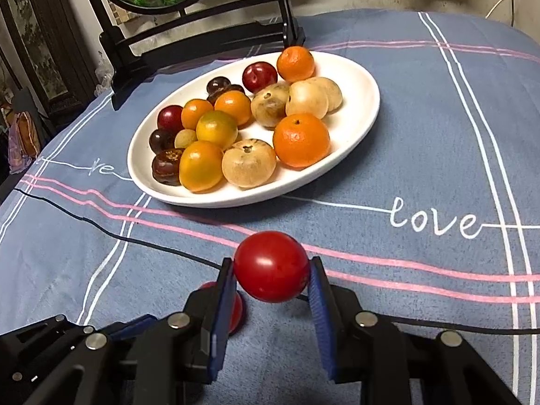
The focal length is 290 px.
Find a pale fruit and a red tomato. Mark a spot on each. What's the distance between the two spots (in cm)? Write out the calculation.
Pale fruit: pixel (250, 162), depth ≈ 20.1 cm
Red tomato: pixel (270, 262), depth ≈ 10.4 cm
Difference in the image plane ≈ 5.1 cm
Depth difference = 20.1 - 10.4 = 9.7 cm
Distance = sqrt(difference in the image plane^2 + depth difference^2) = sqrt(5.1^2 + 9.7^2) = 11.0 cm
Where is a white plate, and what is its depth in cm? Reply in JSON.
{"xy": [350, 80], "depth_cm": 27.1}
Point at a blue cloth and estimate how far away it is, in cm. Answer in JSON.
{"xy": [490, 189], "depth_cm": 16.3}
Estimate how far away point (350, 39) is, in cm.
37.0
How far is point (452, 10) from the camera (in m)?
0.691
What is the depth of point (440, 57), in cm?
28.2
